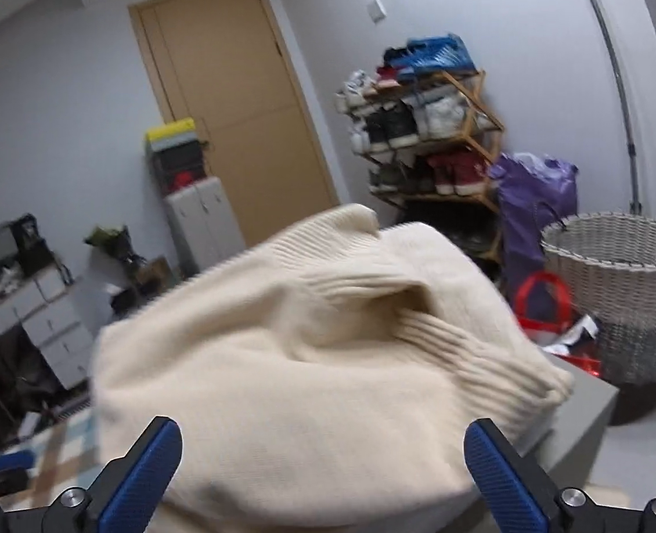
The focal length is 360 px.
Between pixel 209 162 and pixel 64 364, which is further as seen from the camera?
pixel 209 162

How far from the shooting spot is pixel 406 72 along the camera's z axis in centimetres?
89.7

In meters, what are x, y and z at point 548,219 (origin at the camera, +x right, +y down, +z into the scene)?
(0.524, -0.129, 0.734)

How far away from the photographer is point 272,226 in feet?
6.602

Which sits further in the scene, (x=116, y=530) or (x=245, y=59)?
(x=245, y=59)

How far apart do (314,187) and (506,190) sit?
1412mm

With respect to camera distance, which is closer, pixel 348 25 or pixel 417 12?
pixel 417 12

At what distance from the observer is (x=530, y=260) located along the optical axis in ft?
2.746

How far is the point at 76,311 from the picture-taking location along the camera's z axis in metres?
1.309

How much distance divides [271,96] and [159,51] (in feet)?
2.330

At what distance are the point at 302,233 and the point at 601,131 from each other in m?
0.895

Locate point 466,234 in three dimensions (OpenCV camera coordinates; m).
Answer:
(0.432, -0.107, 1.059)

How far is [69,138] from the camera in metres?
1.423

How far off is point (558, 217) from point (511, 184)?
145 millimetres

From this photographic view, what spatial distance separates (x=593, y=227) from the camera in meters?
0.644

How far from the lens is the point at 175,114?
1.662 metres

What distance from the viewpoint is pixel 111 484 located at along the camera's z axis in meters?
0.058
